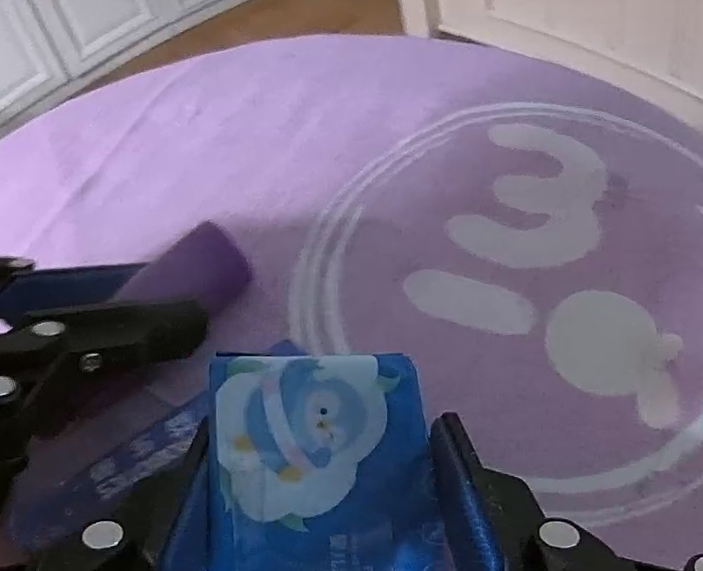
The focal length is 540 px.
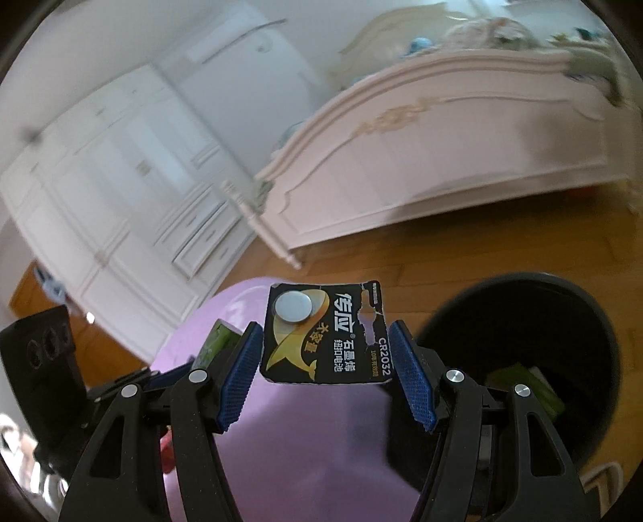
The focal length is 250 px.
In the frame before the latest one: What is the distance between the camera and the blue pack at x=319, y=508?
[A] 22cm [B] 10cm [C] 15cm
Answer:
B
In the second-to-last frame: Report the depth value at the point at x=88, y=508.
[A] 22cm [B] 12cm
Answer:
B
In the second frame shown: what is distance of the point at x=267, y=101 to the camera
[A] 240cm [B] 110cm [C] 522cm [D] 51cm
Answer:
A
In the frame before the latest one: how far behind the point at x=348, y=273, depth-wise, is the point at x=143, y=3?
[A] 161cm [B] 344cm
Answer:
A
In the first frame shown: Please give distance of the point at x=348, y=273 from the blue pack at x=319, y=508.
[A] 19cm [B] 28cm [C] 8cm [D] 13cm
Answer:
C
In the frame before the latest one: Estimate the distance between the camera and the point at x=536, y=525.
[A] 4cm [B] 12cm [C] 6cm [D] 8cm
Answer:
D
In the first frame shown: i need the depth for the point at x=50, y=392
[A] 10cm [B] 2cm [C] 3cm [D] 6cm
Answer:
A
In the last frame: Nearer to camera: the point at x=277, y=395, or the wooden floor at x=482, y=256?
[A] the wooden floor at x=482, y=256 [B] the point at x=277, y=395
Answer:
B
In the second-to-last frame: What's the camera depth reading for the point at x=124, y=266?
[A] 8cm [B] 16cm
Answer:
B
